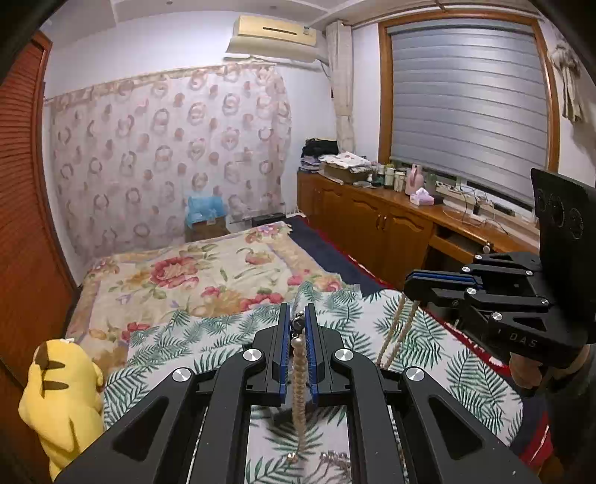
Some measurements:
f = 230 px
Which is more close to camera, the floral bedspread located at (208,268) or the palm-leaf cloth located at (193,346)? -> The palm-leaf cloth
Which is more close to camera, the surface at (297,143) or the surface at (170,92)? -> The surface at (170,92)
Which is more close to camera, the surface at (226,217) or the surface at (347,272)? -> The surface at (347,272)
